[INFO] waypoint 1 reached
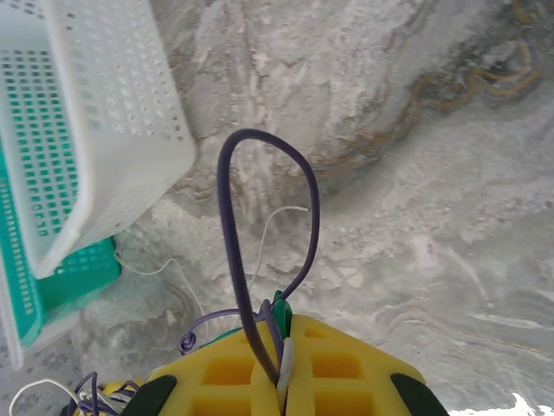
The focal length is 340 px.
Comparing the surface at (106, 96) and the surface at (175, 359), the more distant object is the surface at (175, 359).
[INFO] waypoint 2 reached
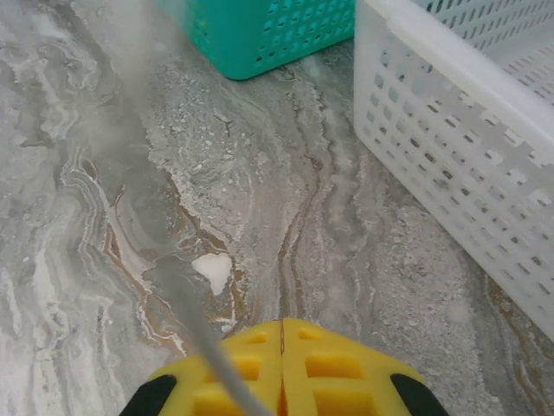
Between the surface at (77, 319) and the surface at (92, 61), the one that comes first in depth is the surface at (77, 319).
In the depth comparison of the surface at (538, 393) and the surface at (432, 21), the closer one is the surface at (432, 21).
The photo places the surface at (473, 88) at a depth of 10.3 cm.
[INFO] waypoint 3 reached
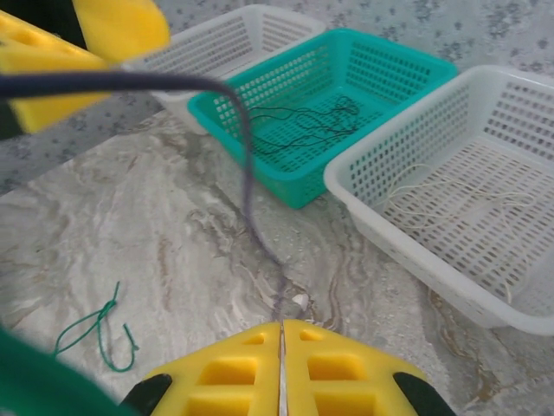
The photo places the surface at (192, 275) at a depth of 44.4 cm.
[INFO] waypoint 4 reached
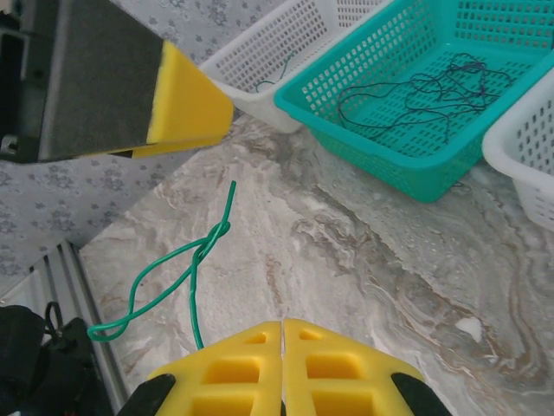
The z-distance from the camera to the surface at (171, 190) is 59.7 cm.
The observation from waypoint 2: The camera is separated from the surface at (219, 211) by 18.6 cm.
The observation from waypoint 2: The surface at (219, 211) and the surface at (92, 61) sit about 15.0 cm from each other.
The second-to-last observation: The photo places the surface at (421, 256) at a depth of 30.5 cm.
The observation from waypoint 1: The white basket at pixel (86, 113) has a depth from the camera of 20.2 cm.
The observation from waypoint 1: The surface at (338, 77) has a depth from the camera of 18.9 cm.
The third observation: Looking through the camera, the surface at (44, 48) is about 13.1 cm away.
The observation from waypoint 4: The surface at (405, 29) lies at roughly 51.0 cm from the camera.
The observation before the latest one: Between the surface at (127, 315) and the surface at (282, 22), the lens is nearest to the surface at (127, 315).
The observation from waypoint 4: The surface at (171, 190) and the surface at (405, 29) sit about 46.0 cm from each other.
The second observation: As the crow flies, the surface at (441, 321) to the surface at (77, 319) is 17.4 cm.
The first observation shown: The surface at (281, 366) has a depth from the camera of 6.6 cm.
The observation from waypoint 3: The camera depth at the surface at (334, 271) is 42.2 cm.
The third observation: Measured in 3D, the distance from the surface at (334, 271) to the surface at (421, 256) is 13.6 cm.
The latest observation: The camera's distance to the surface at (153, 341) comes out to 40.8 cm.
